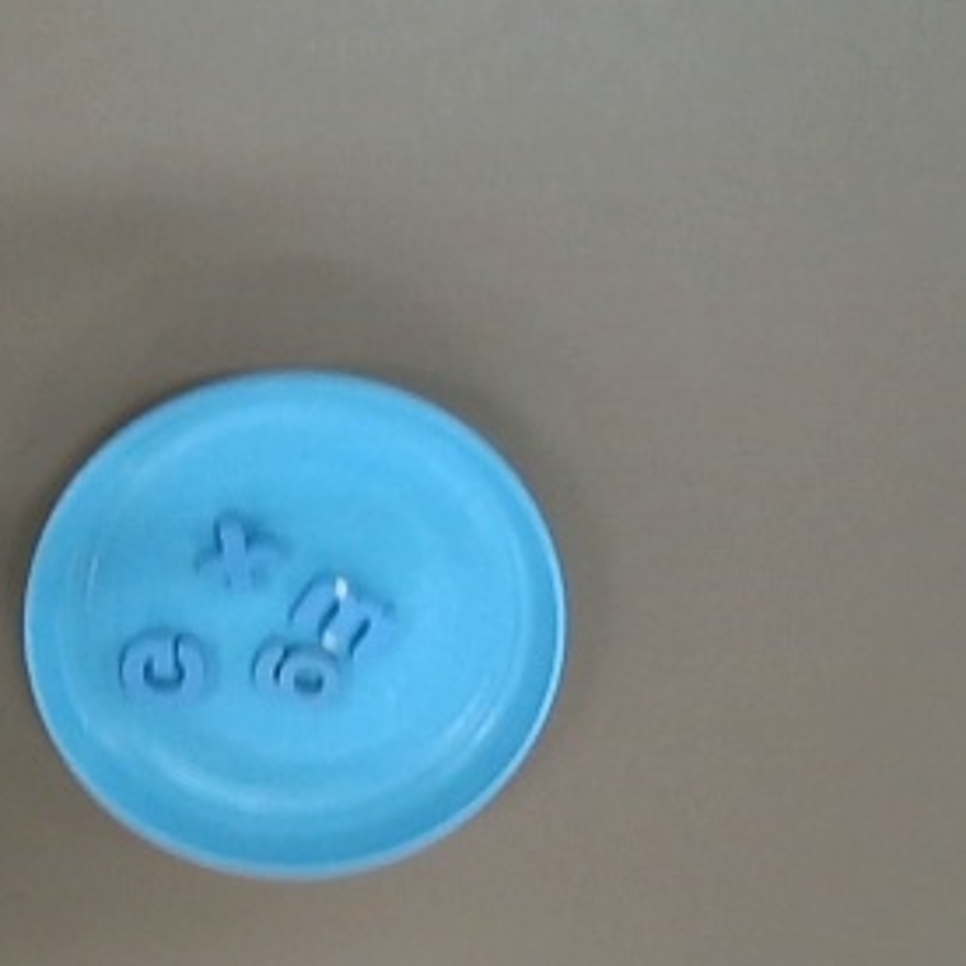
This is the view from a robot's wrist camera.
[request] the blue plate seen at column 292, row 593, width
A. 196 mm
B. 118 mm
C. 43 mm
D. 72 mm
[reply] A
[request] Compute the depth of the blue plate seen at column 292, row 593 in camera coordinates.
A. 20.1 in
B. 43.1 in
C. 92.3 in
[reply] A
